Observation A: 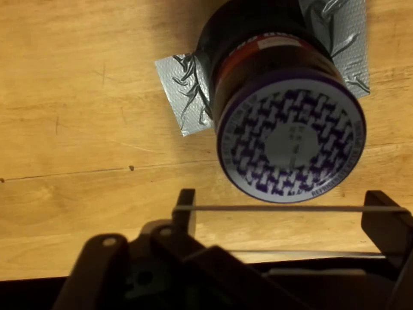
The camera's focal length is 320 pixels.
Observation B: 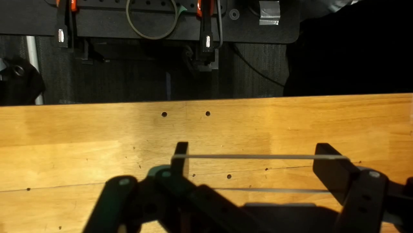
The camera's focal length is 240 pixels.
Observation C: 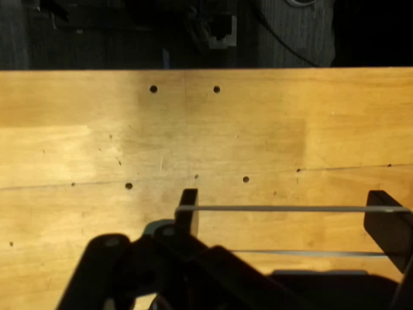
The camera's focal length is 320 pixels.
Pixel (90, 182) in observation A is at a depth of 32.1 cm.
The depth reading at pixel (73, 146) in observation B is 42.3 cm.
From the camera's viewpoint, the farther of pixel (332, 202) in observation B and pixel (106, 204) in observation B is pixel (332, 202) in observation B.
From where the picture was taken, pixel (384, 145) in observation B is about 52.1 cm away.
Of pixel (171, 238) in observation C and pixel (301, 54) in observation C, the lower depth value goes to pixel (171, 238) in observation C.
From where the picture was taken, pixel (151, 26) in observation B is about 44.3 cm away.
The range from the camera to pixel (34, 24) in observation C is 123.3 cm.
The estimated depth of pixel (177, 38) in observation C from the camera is 128.9 cm.
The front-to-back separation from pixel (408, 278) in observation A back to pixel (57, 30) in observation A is 16.7 cm.
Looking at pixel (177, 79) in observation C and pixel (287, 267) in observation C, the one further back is pixel (287, 267) in observation C.
